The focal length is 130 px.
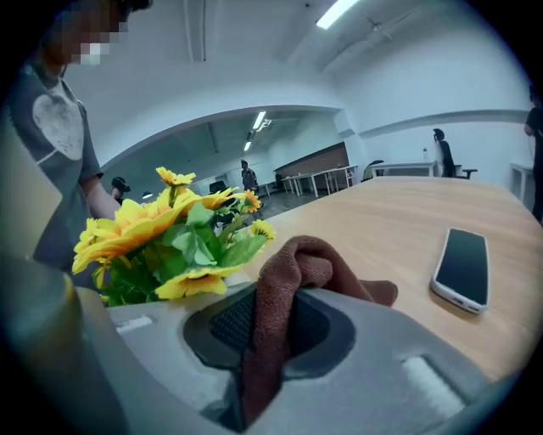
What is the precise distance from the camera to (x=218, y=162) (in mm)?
5190

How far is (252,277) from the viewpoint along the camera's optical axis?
0.209 meters

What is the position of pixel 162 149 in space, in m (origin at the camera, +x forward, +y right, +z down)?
(3.269, -3.860, -2.402)

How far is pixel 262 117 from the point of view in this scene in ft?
10.616

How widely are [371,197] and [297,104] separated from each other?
7.992ft

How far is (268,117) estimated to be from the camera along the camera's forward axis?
11.204 ft

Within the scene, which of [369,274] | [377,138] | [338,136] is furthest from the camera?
[338,136]

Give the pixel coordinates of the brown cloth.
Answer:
(292,254)

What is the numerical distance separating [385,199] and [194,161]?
6365 mm

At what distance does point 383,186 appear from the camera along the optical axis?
50.0cm

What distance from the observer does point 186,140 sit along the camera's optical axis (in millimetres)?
3768

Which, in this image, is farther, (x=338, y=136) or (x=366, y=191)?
(x=338, y=136)

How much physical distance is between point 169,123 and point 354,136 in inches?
141.39

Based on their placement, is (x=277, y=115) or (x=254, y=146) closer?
(x=277, y=115)

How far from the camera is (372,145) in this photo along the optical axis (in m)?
2.206

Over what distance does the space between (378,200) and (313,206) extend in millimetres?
245

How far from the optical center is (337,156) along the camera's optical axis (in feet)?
10.356

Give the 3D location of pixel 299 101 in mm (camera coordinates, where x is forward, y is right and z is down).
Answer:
(1829, 479, -2135)
